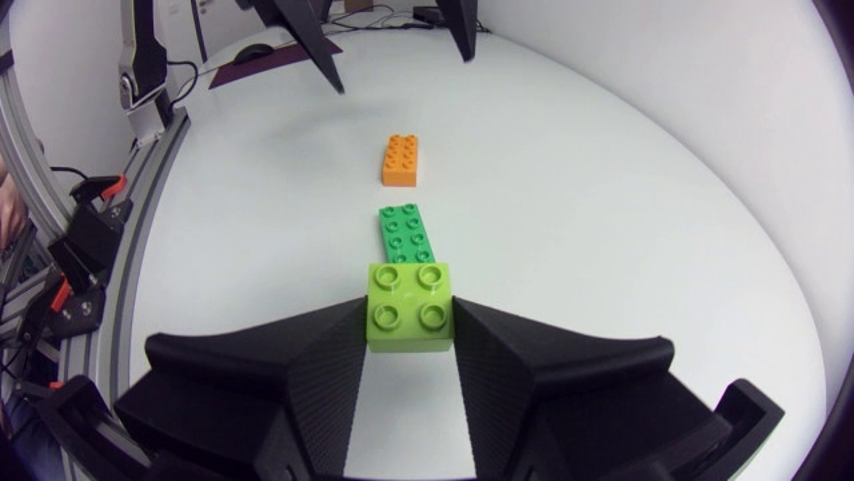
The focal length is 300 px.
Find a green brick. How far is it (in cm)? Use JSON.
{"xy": [402, 226], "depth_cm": 23.5}
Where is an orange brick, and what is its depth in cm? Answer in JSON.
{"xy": [402, 151], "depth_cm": 29.9}
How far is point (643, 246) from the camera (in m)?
0.24
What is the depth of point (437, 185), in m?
0.29
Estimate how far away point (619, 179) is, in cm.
31.4
